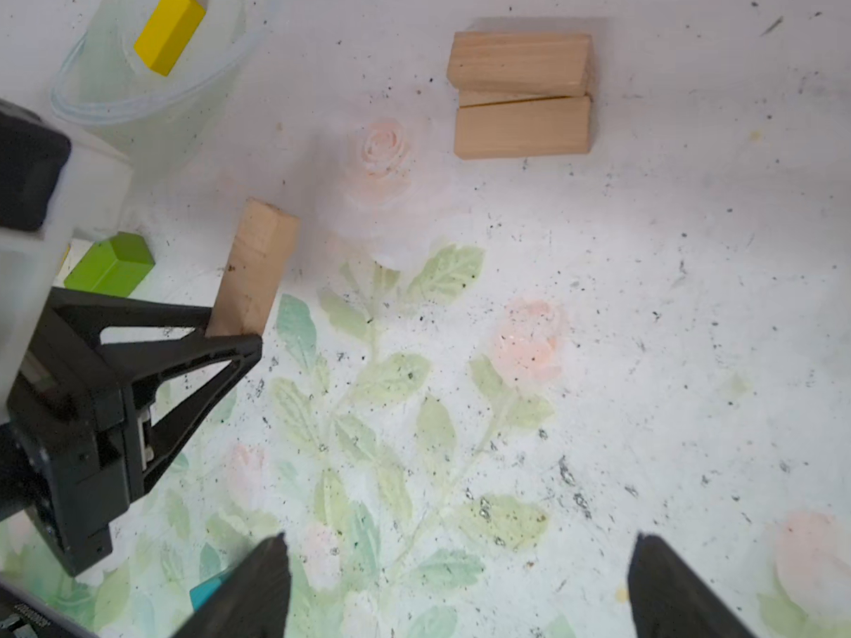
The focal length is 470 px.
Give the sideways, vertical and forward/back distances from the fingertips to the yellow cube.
Left: 8.6 in, up: 4.0 in and forward: 14.1 in.
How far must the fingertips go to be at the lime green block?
14.7 in.
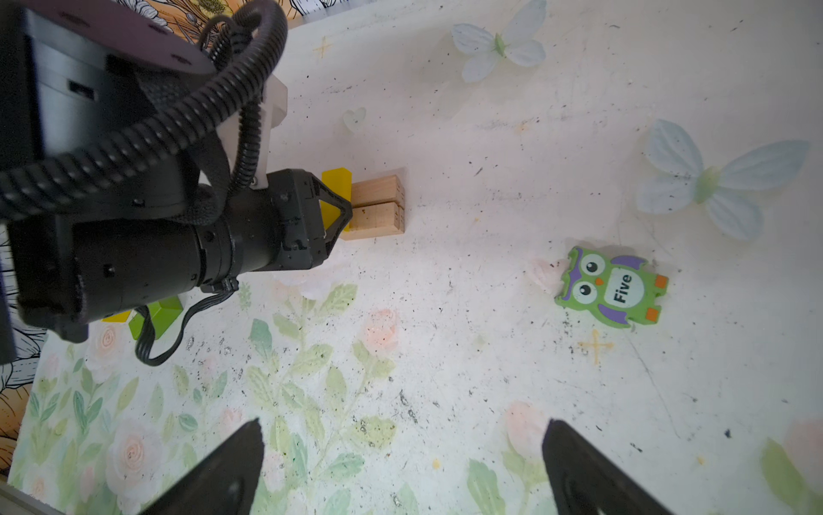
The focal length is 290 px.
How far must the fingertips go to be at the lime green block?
17.7 in.
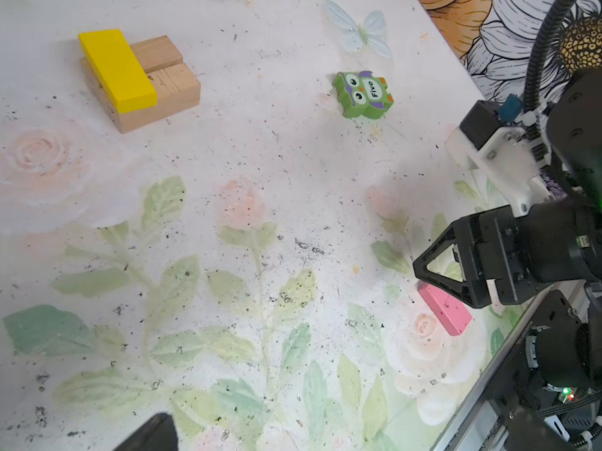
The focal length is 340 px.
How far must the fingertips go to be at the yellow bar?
11.4 in.
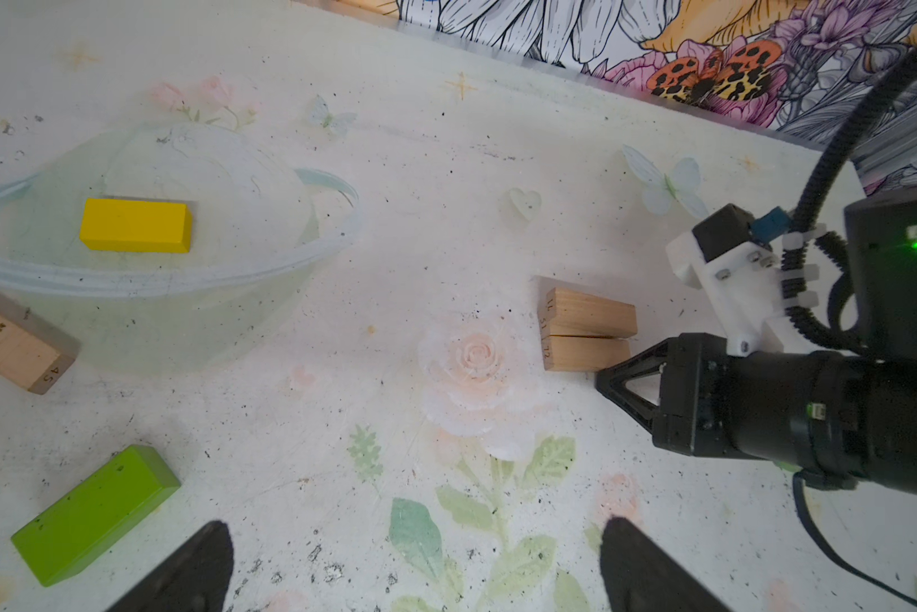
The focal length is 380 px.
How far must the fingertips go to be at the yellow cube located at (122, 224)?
11.1 in.
